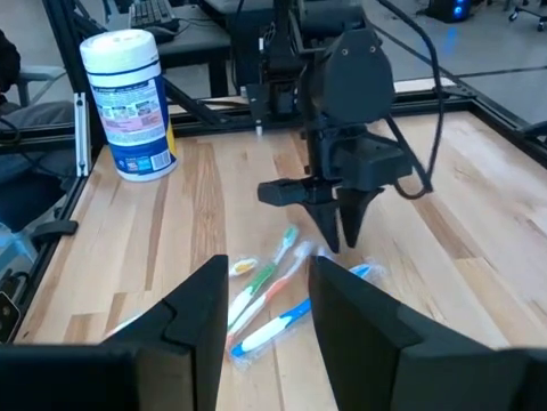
Suppose a robot drags the large white round tub at pixel (129, 105) a little to the right. Relative to the image, is that toward the centre or away from the centre?
toward the centre

Suppose the picture is shown in a mirror. Does the large white round tub at pixel (129, 105) then appear on the left?
no

